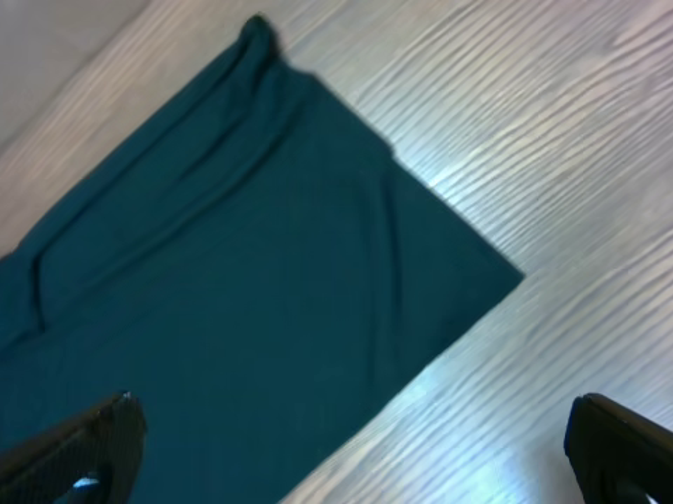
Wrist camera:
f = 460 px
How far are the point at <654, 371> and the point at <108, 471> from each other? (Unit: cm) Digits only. 43.7
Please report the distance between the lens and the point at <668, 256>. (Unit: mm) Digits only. 380
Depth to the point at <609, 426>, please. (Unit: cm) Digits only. 7.9
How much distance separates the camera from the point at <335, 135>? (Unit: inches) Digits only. 18.3
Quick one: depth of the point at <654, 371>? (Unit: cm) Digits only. 37.9
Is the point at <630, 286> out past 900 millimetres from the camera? no
